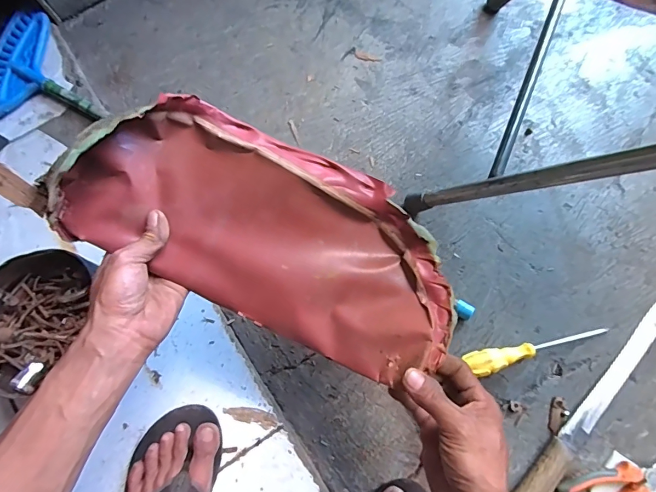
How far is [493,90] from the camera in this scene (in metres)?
0.69

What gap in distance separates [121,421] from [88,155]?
36.7 centimetres

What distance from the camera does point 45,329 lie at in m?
0.47

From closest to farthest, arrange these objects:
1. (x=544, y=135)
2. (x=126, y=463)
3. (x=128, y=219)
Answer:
(x=128, y=219) → (x=126, y=463) → (x=544, y=135)

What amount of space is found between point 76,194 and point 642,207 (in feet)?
2.46

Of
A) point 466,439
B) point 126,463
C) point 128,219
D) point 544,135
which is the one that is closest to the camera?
point 466,439

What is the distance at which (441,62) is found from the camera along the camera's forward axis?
0.70 m

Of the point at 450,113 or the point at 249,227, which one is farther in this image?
the point at 450,113

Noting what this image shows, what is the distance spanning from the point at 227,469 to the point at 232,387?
10.3 cm

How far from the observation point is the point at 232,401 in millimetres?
565

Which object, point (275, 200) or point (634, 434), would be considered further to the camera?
point (634, 434)

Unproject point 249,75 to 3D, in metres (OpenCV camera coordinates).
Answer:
(-0.134, -0.290, 0.707)

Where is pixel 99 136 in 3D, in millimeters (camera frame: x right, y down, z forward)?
(-188, -91, 343)

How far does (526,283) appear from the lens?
1.989 feet

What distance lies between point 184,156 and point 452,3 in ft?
1.92

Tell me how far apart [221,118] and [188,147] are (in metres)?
0.04

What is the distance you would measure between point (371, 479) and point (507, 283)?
0.33m

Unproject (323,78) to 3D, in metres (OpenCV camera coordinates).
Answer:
(-0.008, -0.280, 0.695)

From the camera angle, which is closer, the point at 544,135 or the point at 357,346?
the point at 357,346

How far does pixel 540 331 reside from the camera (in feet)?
1.93

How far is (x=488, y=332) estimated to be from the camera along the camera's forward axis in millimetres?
592

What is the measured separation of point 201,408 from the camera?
21.96 inches

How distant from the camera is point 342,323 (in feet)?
1.37
